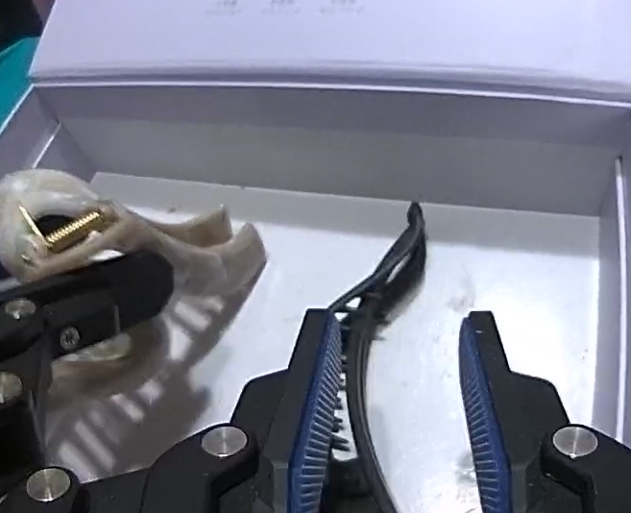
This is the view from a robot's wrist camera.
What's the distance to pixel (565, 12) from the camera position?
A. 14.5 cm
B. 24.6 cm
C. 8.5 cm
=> A
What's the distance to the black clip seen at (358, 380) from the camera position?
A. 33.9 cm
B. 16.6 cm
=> B
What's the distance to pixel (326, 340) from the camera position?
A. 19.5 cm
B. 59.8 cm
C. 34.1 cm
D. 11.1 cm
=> D
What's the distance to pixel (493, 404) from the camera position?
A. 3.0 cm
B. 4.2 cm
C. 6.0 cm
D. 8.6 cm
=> D
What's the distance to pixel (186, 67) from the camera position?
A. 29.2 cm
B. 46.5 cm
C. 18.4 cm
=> C
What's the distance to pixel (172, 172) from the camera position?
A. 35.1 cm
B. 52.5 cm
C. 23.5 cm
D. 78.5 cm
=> C
